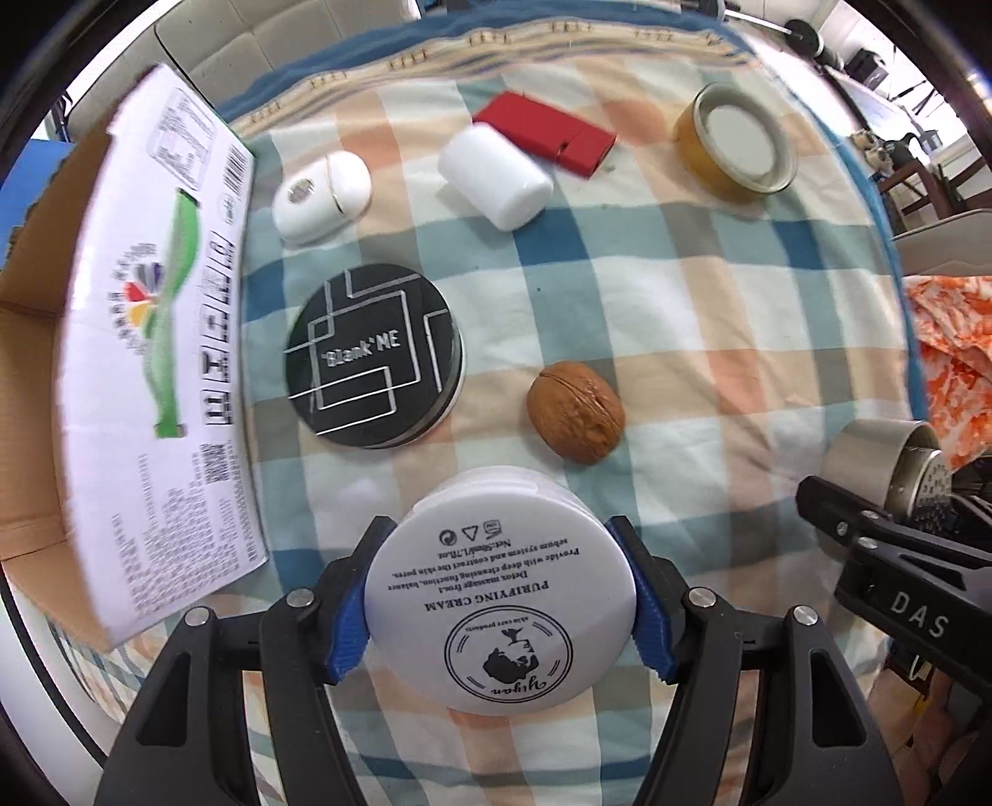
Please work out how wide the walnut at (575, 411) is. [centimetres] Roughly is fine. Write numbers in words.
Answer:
Four centimetres.
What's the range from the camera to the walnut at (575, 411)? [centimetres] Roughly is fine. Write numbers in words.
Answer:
Fifteen centimetres.
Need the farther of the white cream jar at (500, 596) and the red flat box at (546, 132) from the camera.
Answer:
The red flat box.
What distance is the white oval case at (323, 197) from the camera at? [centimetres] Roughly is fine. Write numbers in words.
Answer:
Sixteen centimetres.
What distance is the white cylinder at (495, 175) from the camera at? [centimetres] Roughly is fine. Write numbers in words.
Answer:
Fourteen centimetres.
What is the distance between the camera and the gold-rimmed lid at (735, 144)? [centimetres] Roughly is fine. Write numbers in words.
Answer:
Thirteen centimetres.
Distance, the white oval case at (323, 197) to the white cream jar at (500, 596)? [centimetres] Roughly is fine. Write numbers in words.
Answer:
Twenty centimetres.
